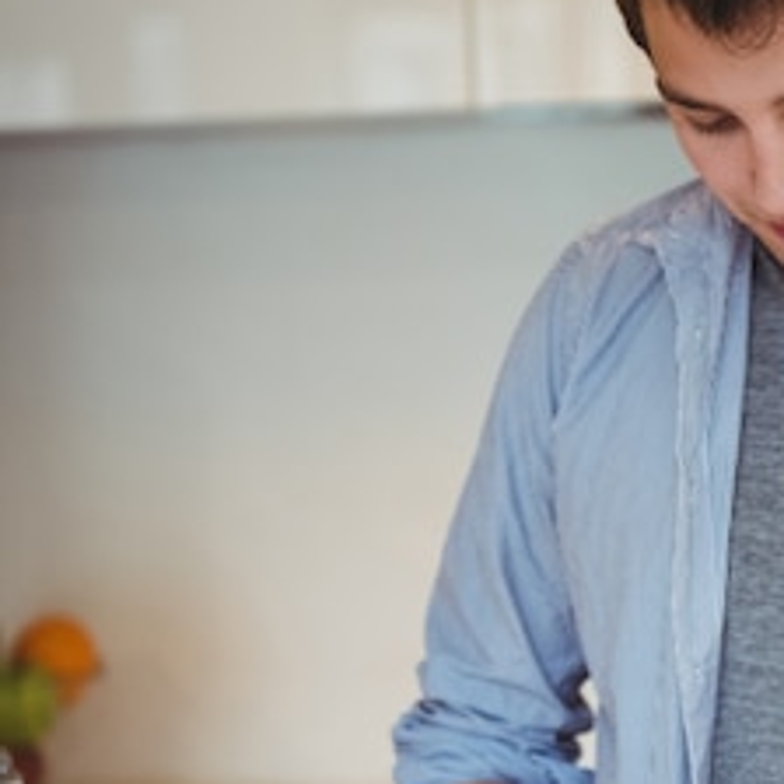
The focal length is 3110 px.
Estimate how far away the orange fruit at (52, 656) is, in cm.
346.9
